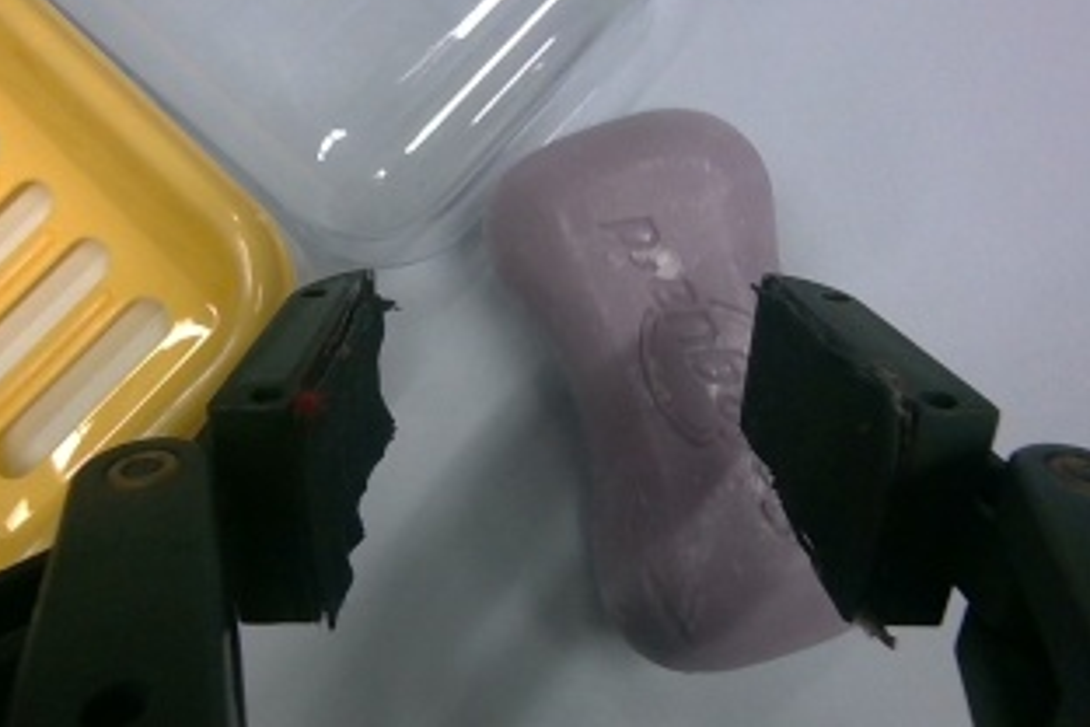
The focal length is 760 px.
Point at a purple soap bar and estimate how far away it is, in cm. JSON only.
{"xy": [634, 211], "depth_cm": 12.3}
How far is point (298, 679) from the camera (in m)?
0.143
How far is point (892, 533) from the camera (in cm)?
7.2
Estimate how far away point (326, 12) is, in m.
0.166
